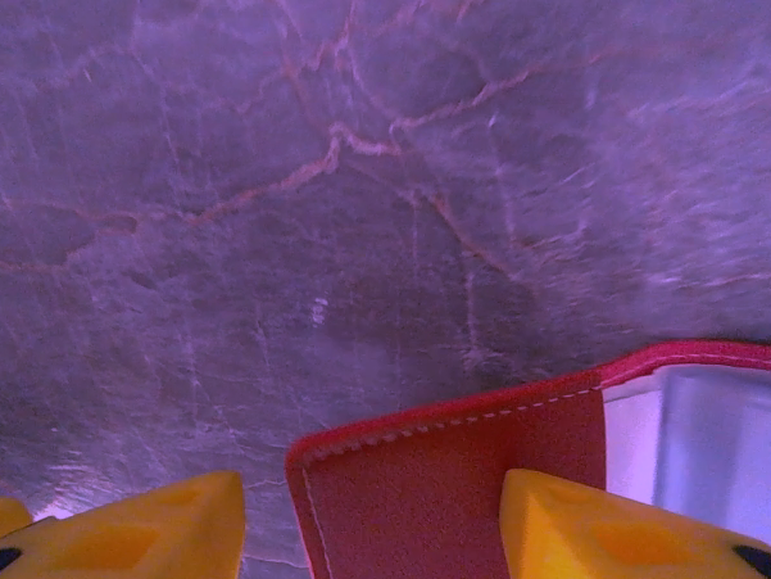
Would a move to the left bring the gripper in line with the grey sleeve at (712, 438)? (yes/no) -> no
